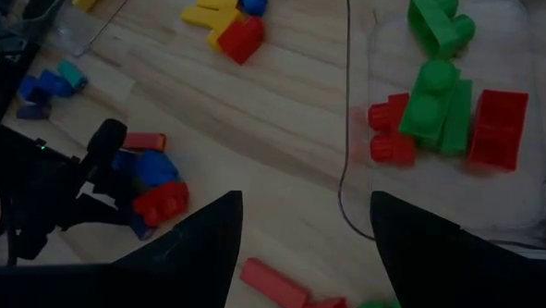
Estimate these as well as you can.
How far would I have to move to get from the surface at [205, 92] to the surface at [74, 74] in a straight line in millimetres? 279
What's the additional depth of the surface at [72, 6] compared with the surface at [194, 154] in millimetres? 195
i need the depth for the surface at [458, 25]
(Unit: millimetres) 276
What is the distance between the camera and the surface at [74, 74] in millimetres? 526
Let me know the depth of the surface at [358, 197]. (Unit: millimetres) 309
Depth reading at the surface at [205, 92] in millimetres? 419
